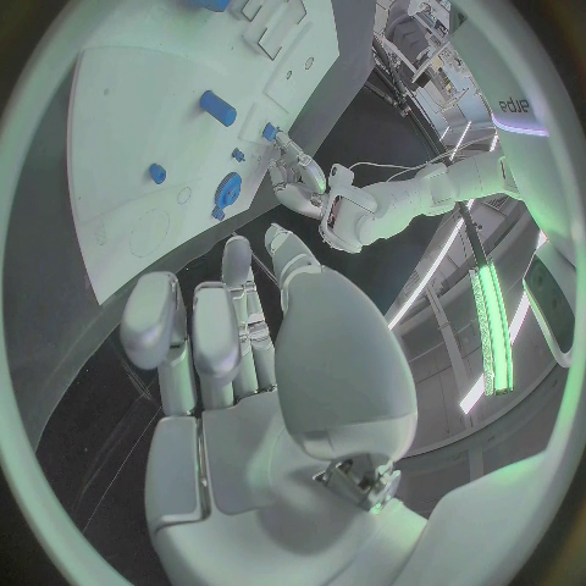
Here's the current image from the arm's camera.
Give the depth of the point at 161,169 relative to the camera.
That's 4.5 inches.
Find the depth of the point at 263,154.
Looks like 12.2 inches.
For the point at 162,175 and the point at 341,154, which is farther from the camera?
The point at 341,154 is the more distant one.
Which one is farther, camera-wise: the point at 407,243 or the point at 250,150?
The point at 407,243 lies farther out.
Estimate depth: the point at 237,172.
Around 11.0 inches.
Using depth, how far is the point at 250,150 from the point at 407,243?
42.1 inches
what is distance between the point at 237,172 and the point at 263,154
My estimate is 3.0 inches.
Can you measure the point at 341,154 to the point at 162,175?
It comes to 30.0 inches.
